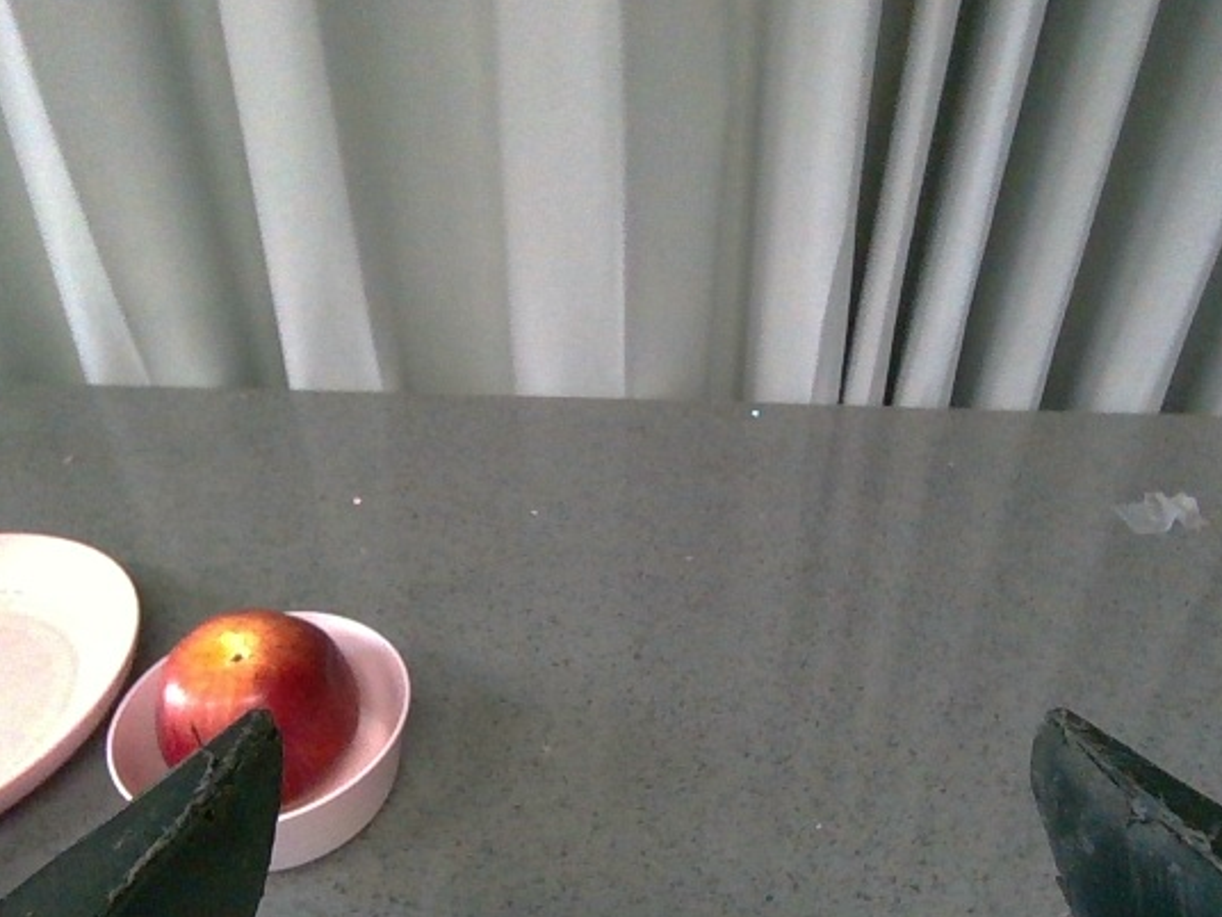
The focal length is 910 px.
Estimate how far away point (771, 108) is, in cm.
59.5
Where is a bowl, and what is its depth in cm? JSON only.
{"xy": [349, 794], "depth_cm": 34.9}
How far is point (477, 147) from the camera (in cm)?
64.0
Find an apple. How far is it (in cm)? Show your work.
Pixel: (254, 658)
Endpoints: (165, 667), (355, 733)
Apparent size = sqrt((355 - 165)^2 + (733 - 667)^2) = 201 px
True size ≈ 7.7 cm
Distance = focal length * true size / apparent size = 910 * 7.7 / 201 = 34.9 cm
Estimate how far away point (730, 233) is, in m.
0.659
